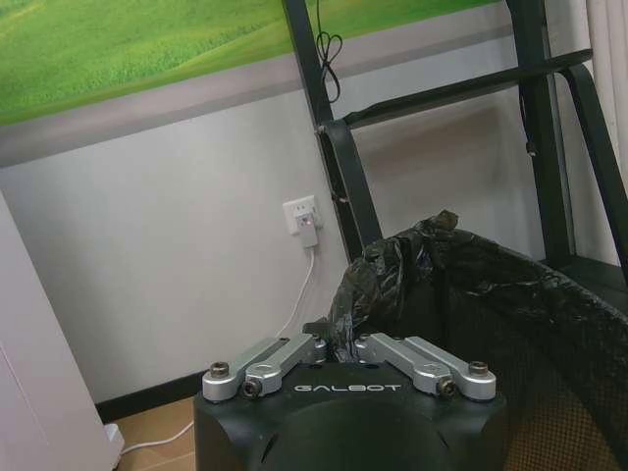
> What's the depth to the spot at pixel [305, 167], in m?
The camera is 0.974 meters from the spot at pixel [305, 167].
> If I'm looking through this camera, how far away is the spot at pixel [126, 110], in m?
That's 0.892 meters.
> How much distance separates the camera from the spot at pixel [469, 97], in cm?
Approximately 87.8 centimeters.
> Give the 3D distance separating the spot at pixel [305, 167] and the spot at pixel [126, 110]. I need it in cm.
Close to 43.9 centimeters.
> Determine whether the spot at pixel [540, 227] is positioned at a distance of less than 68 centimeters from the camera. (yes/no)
no
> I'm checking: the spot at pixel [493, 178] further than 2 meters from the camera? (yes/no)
no
